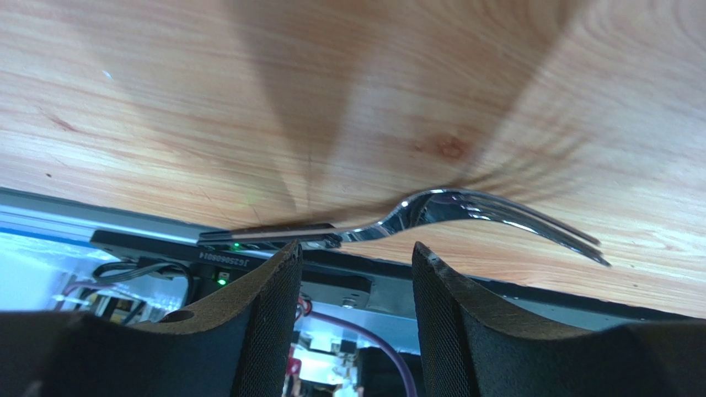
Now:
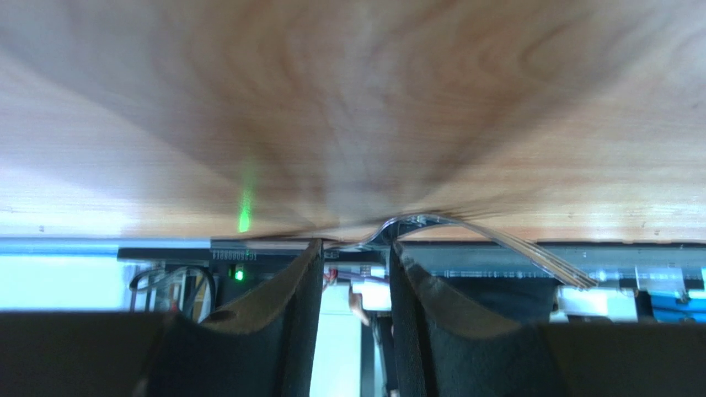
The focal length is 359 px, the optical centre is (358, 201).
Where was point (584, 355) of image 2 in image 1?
on the gripper
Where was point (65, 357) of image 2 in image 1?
on the gripper
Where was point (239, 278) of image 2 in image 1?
[222, 283]
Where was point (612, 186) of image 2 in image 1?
[643, 187]
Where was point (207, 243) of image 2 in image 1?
[195, 237]
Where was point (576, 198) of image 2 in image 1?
[605, 205]
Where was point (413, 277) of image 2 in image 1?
on the gripper
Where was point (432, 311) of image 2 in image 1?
on the gripper
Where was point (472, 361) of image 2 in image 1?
on the gripper
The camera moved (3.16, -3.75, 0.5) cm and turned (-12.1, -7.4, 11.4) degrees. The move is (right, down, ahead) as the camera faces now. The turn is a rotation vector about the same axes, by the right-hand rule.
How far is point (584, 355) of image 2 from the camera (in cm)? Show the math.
Same point in image 1: it moves with the camera, so can't triangulate
Depth ≈ 3.1 cm
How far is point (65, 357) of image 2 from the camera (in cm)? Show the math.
Same point in image 1: it moves with the camera, so can't triangulate
Depth ≈ 3.1 cm
